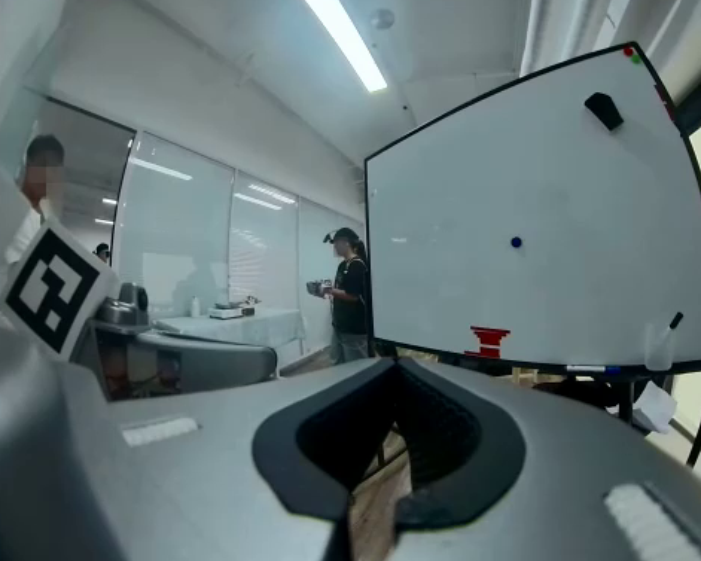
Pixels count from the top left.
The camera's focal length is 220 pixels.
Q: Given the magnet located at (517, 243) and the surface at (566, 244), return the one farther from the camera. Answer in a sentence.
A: Of the magnet located at (517, 243) and the surface at (566, 244), the camera is farther from the magnet located at (517, 243).
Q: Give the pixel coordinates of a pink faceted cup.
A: I can't tell, because I don't see any pink faceted cup.
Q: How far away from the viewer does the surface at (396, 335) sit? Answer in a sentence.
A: In this image, the depth of the surface at (396, 335) is roughly 0.94 m.
